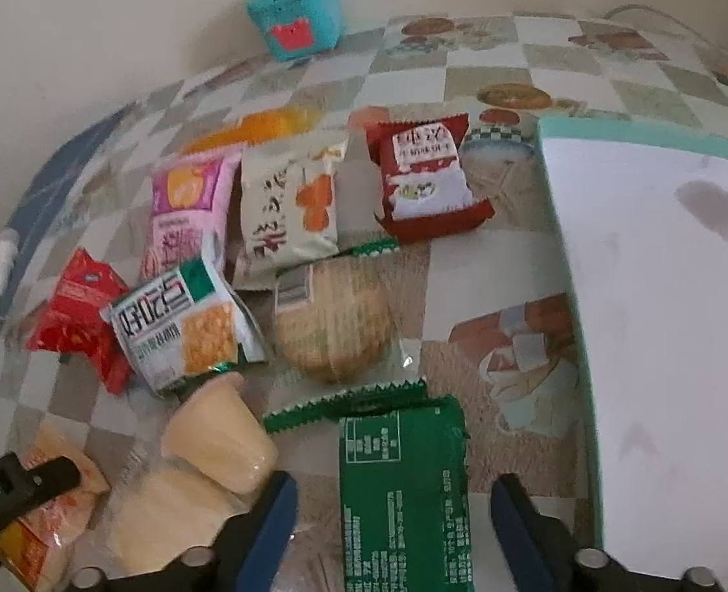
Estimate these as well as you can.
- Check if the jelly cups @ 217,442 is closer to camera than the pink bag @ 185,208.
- yep
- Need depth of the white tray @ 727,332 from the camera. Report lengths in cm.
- Looks like 12.6 cm.
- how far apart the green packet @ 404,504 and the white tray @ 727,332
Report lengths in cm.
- Somewhere around 16.4 cm.
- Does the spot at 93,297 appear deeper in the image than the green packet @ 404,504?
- yep
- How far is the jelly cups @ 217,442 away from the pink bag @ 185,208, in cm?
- The distance is about 12.7 cm.
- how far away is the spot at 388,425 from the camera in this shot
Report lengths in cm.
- It's 12.7 cm away.
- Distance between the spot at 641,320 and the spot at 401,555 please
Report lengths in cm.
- ~13.6 cm
